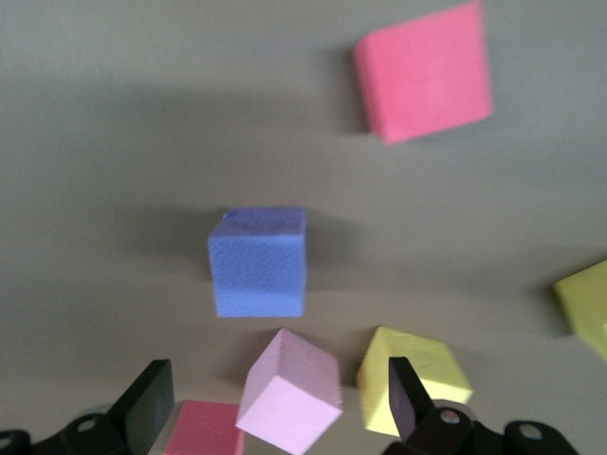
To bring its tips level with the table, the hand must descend 14 centimeters.
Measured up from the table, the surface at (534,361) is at 0 centimeters.
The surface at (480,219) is 0 centimeters above the table.
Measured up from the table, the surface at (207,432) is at 3 centimeters.
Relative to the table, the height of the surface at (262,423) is 6 centimeters.
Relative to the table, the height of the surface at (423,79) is 6 centimeters.
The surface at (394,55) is 6 centimeters above the table.
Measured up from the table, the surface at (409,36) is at 6 centimeters.
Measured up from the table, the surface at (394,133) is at 6 centimeters.
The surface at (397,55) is 6 centimeters above the table.
